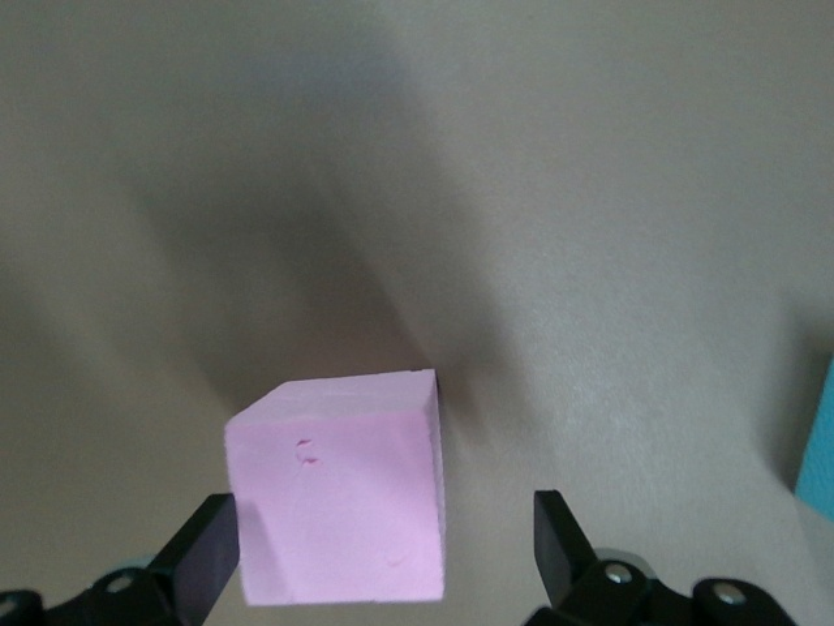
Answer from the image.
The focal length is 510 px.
Q: Distance between end-effector fingertips and the pink block? Report lengths in m. Answer in a sentence.
A: The pink block is located 0.03 meters from the end effector's fingertips.
